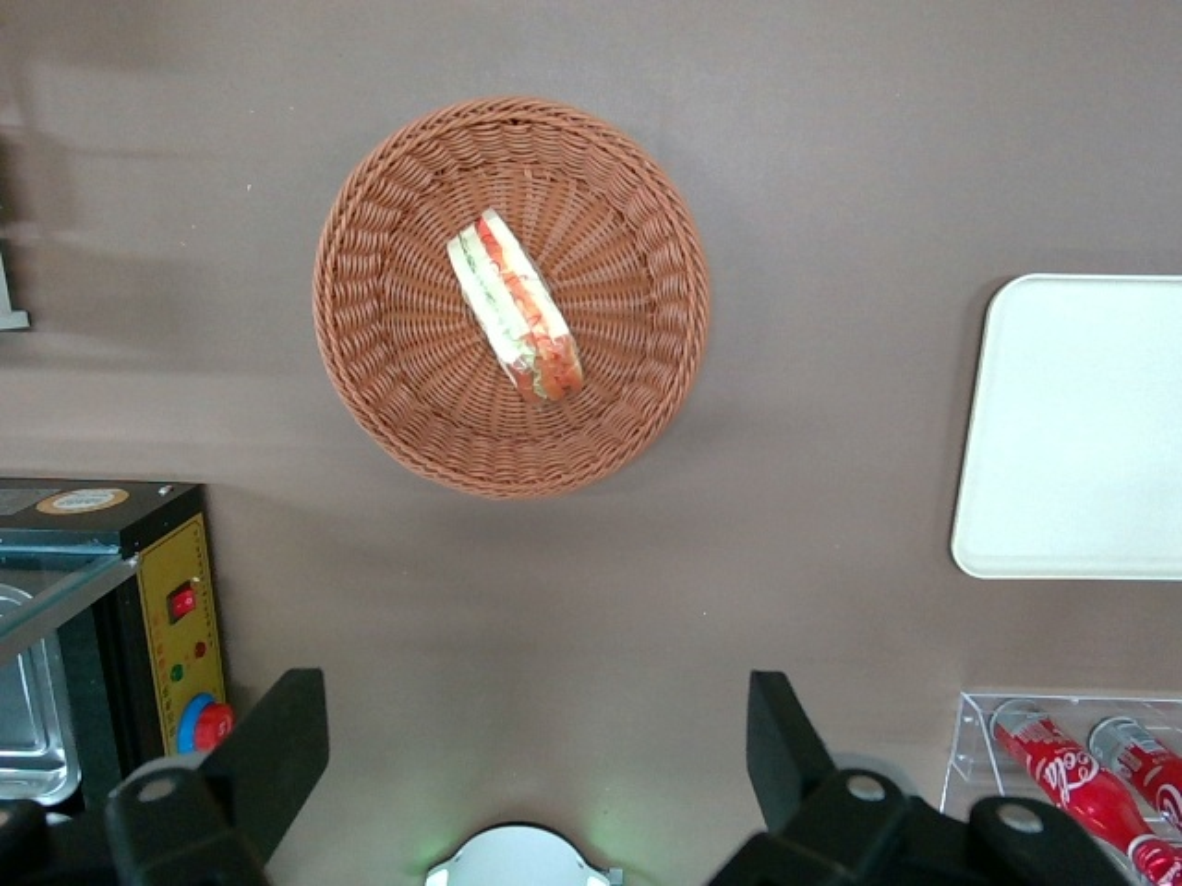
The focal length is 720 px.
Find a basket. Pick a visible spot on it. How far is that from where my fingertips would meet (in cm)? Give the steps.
Where the fingertips would meet: pixel (542, 682), depth ≈ 16.3 cm
Basket: pixel (601, 220), depth ≈ 55.4 cm
Forward = object depth - fingertip depth = 55.4 - 16.3 = 39.1 cm
Right of the fingertips ≈ 1.6 cm
Down from the fingertips ≈ -23.2 cm
Straight-line distance = √(forward² + right² + down²) = √(39.1² + 1.6² + (-23.2)²) = 45.5 cm
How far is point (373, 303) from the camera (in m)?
0.57
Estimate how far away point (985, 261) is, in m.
0.57
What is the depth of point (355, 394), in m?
0.55
